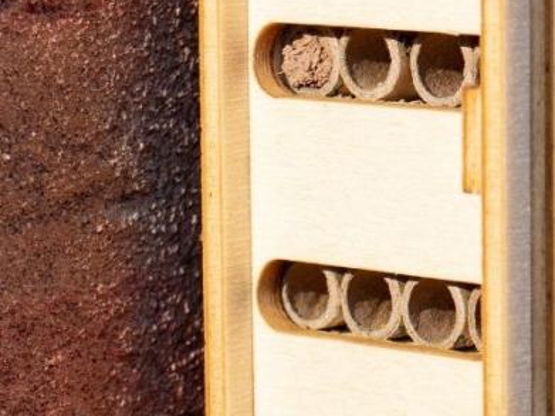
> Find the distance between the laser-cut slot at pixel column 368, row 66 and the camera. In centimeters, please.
The laser-cut slot at pixel column 368, row 66 has a depth from the camera of 59.4cm.
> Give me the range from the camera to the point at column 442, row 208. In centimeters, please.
The point at column 442, row 208 is at a depth of 57.2cm.
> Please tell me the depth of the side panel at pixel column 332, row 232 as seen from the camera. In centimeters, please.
The camera sees the side panel at pixel column 332, row 232 at a depth of 58.7cm.
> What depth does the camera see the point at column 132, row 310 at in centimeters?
The point at column 132, row 310 appears at a camera distance of 61.5cm.
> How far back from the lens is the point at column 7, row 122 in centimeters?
The depth of the point at column 7, row 122 is 59.2cm.
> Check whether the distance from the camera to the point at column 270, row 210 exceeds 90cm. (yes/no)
No
